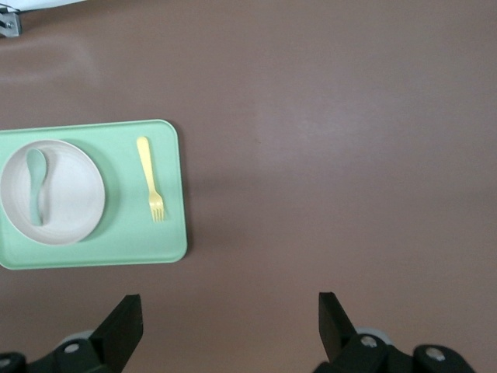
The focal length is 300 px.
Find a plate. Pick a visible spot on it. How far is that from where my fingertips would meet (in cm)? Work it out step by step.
Where the fingertips would meet: pixel (230, 297), depth ≈ 16.4 cm
Plate: pixel (71, 199), depth ≈ 56.6 cm
Forward = object depth - fingertip depth = 56.6 - 16.4 = 40.2 cm
Right of the fingertips ≈ -33.0 cm
Down from the fingertips ≈ -3.8 cm
Distance = sqrt(forward^2 + right^2 + down^2) = sqrt(40.2^2 + (-33.0)^2 + (-3.8)^2) = 52.1 cm
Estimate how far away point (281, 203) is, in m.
0.553
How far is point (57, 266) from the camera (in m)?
0.585
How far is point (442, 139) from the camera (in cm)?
52.6
